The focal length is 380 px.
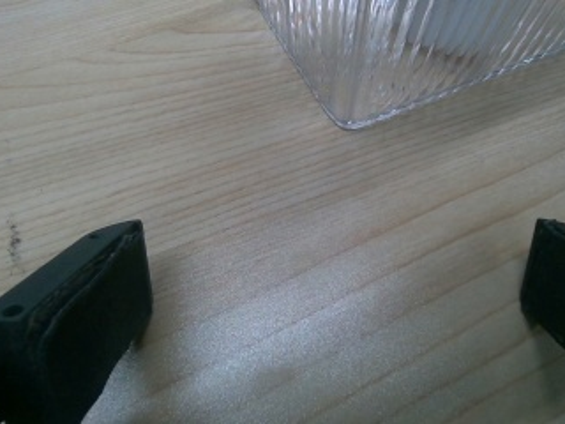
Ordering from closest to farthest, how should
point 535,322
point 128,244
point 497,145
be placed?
point 128,244 < point 535,322 < point 497,145

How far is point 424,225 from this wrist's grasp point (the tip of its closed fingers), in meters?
0.030

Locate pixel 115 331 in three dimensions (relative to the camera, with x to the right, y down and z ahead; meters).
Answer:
(-0.031, 0.022, 0.073)

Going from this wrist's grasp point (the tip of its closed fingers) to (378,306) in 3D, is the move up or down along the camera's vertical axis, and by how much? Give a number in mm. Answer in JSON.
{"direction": "down", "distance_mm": 18}

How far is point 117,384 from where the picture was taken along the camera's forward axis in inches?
3.76

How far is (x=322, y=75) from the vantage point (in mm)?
123

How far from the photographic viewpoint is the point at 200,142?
0.415 feet

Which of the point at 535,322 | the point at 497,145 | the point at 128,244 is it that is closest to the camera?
the point at 128,244

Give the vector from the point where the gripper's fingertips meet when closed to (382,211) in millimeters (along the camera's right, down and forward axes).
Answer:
(17, -8, 4)

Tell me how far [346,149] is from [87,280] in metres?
0.088

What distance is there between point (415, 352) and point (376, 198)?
1.81 inches

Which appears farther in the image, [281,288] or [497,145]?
[497,145]

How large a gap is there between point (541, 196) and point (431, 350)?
6.4 centimetres

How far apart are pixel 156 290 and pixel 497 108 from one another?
0.130 metres

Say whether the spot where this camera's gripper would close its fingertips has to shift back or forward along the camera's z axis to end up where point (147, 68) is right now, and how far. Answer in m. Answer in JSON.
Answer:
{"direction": "forward", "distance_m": 0.027}

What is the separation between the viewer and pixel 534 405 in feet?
0.308

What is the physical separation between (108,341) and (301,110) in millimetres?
94

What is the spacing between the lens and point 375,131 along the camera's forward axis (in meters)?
0.130

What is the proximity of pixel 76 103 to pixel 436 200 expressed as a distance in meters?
0.124

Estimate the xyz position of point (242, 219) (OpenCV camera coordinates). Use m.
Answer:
(-0.012, 0.002, 0.115)

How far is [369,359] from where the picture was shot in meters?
0.099

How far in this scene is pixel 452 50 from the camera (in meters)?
0.116

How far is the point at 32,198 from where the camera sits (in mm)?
116

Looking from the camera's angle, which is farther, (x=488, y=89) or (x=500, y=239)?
(x=488, y=89)

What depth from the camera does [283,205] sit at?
117 millimetres

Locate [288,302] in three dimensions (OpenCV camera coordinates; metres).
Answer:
(0.002, 0.025, 0.105)
